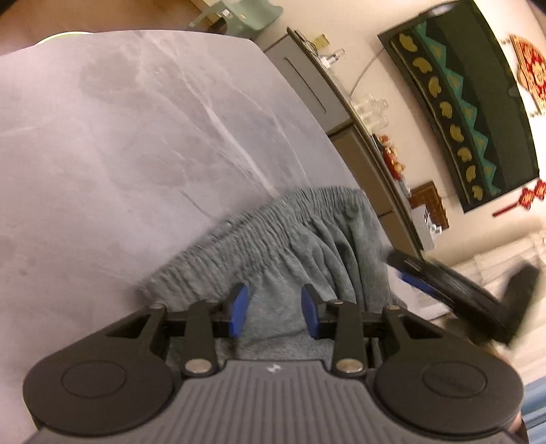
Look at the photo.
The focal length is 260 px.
<question>how far the spot at pixel (x=292, y=117) from the pale marbled table seen at (x=136, y=137)</question>
<answer>Approx. 31.1 centimeters</answer>
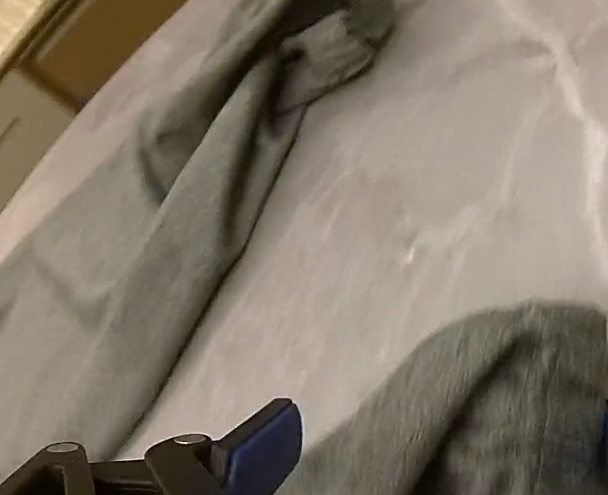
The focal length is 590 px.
<question>how far the spot at pixel (x=244, y=128) from the spot at pixel (x=283, y=346)</question>
<answer>Approx. 11.2 centimeters</answer>
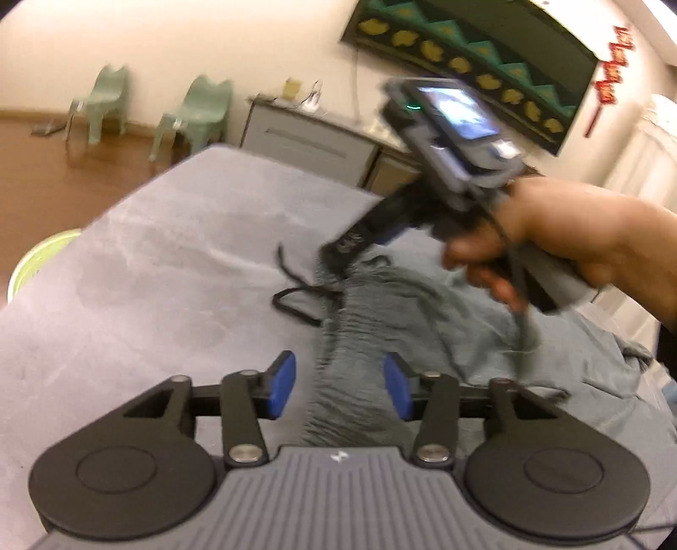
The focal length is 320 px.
<question>how far the pale grey bed cover seen at (x=161, y=296) from the spot at pixel (x=140, y=227)</question>
<answer>Approx. 11.0 centimeters</answer>
